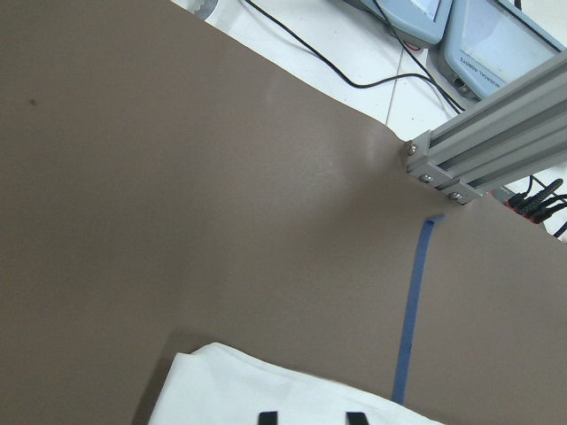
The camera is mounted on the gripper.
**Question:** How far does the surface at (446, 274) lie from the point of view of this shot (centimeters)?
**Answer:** 32.6 cm.

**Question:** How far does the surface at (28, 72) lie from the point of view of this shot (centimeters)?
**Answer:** 23.0 cm.

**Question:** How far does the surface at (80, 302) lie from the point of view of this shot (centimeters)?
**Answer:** 20.8 cm.

